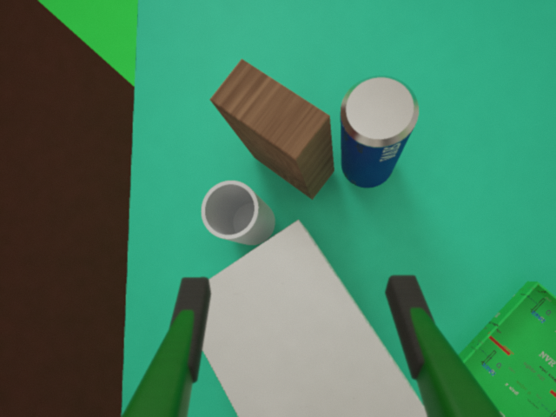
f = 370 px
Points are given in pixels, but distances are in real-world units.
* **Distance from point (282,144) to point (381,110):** 7.2 cm
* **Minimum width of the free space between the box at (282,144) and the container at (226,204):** 3.2 cm
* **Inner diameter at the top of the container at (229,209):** 4.4 cm
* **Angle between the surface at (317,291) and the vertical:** 90°
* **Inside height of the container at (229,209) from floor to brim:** 8.1 cm
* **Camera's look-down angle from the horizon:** 76°
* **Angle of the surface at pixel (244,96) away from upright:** 90°
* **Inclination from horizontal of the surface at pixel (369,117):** 0°
